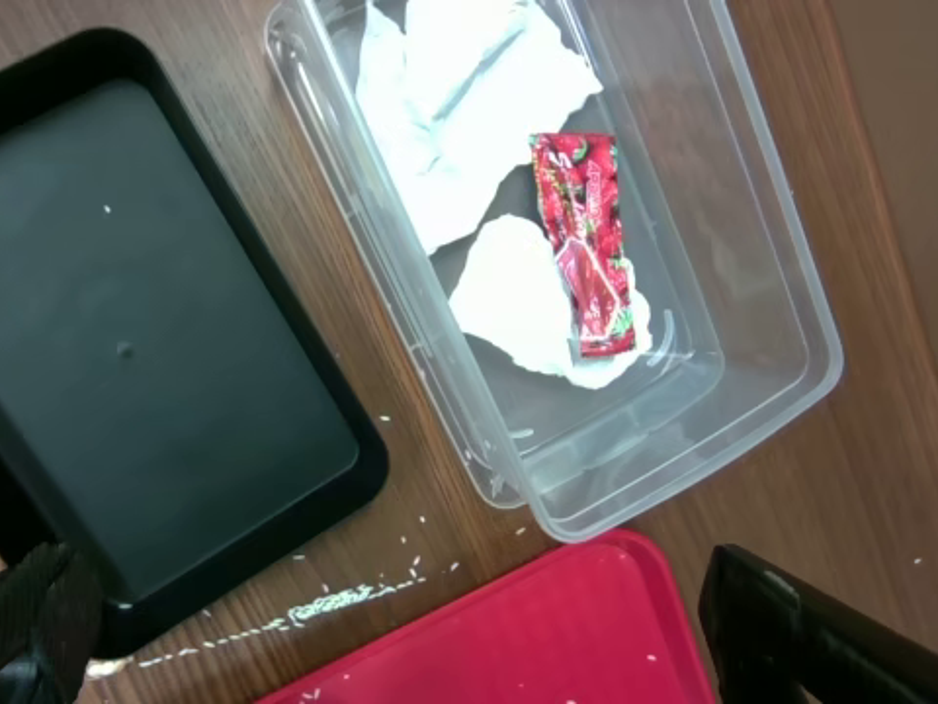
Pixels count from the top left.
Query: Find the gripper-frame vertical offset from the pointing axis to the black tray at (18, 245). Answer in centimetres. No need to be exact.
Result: 2 cm down
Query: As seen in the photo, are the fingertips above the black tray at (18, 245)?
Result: no
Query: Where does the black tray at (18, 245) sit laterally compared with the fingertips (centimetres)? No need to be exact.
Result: 20 cm to the left
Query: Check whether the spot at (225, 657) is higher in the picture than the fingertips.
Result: no
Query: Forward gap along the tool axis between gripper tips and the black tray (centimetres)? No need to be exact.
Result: 25 cm
